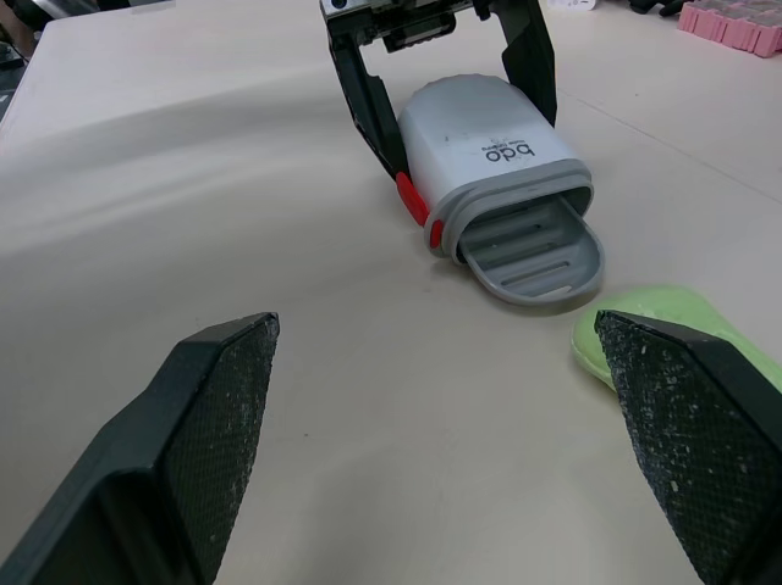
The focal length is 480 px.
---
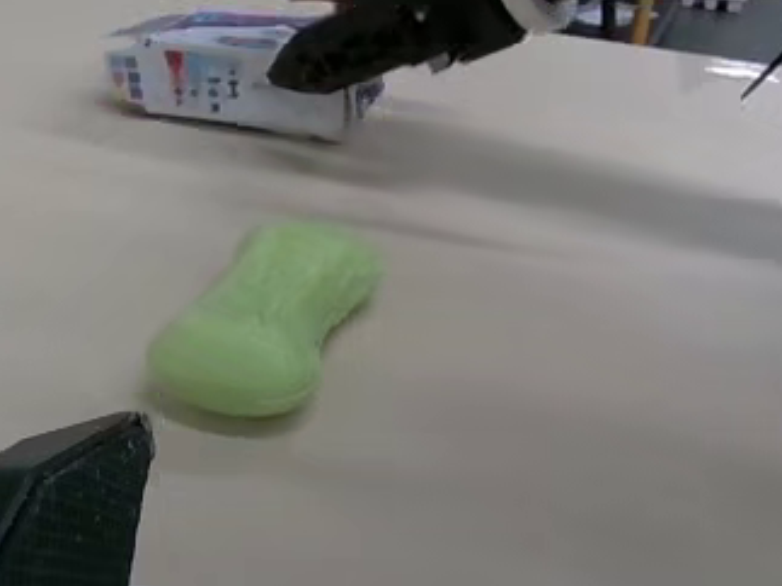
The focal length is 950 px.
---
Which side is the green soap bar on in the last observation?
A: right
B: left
B
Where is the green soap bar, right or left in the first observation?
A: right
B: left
A
